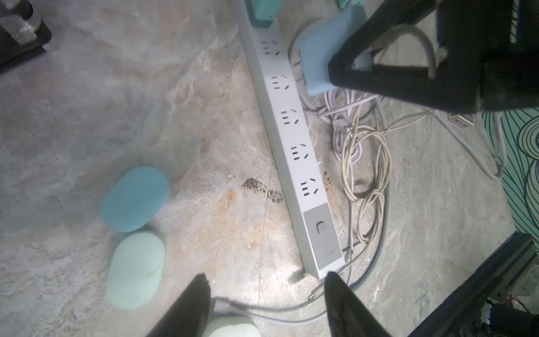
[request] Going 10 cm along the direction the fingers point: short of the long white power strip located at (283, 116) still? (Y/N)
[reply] Y.
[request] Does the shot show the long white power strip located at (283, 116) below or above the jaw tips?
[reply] Above.
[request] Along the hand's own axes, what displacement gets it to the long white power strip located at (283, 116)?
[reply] 2.2 cm right, then 4.1 cm up, then 17.2 cm forward.
